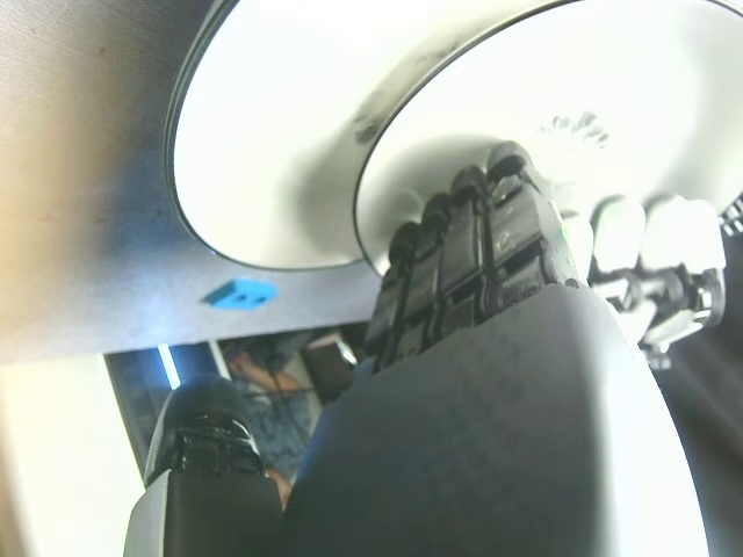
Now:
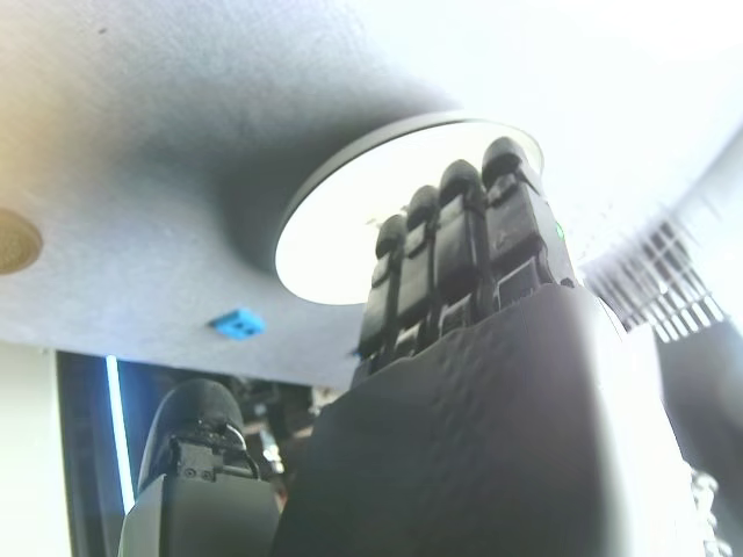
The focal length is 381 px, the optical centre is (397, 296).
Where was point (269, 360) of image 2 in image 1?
[303, 313]
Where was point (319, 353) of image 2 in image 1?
[360, 294]
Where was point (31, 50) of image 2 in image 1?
out of view
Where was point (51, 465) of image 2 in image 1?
[115, 436]
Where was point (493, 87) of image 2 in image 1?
out of view
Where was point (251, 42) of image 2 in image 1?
out of view
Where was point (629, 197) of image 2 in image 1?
out of view
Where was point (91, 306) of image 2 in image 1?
[29, 320]
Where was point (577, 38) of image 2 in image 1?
out of view
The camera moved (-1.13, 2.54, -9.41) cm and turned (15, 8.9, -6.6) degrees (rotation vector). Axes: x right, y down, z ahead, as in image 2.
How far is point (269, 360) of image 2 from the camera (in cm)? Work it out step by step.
Match in image 1: (303, 313)
Lens distortion: small
Without the rotation = (303, 313) rotated by (-15, -8.9, 6.6) degrees = (223, 404)
Parallax in x = 223 - 269 = -46 px
Pixels from centre = 223 - 397 = -174 px
Depth = (focal length * move right - pixels from centre * move ahead) / parallax = (381 * (-1.13) - (-174) * (-9.41)) / (-46) = (-430.53 - 1637.34) / (-46) = -2067.87 / (-46) = 45.0 cm
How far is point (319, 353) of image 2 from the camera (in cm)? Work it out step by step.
Match in image 1: (360, 294)
Lens distortion: small
Without the rotation = (360, 294) rotated by (-15, -8.9, 6.6) degrees = (291, 389)
Parallax in y = 389 - 353 = 36 px
Pixels from centre = 389 - 296 = 93 px
Depth = (focal length * move down - pixels from centre * move ahead) / parallax = (381 * 2.54 - 93 * (-9.41)) / 36 = (967.74 - (-875.13)) / 36 = 1842.87 / 36 = 51.2 cm
